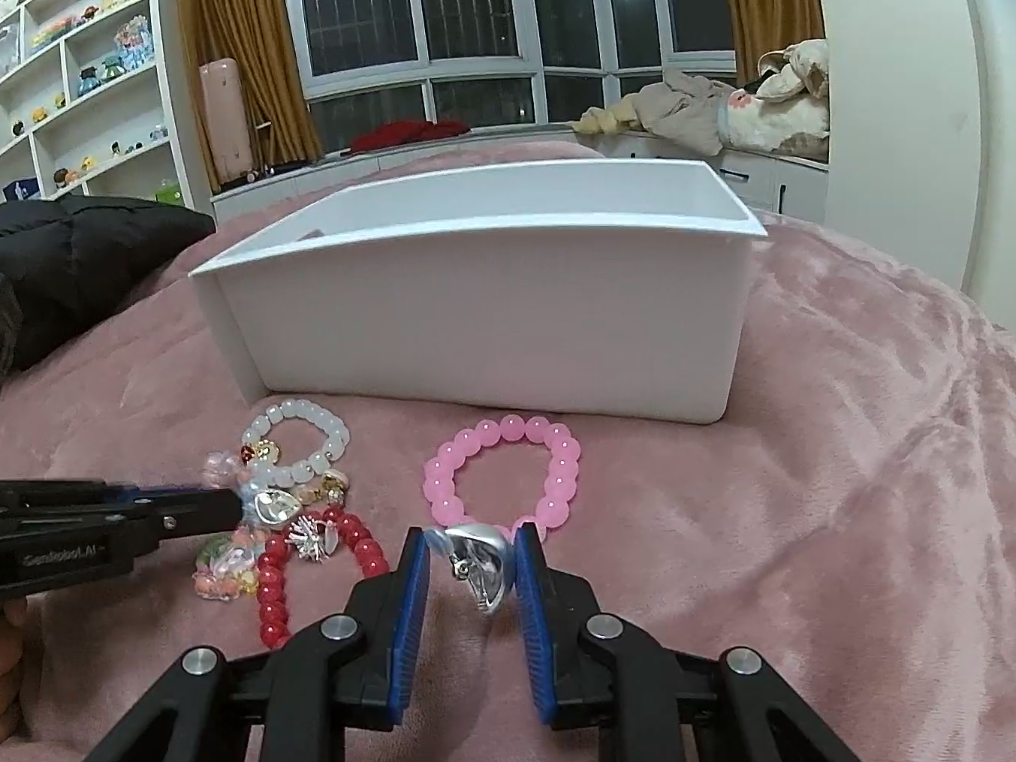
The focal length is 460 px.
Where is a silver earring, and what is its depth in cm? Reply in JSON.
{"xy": [483, 566], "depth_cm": 11.4}
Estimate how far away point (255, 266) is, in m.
0.214
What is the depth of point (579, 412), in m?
0.217
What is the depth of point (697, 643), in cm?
10.6
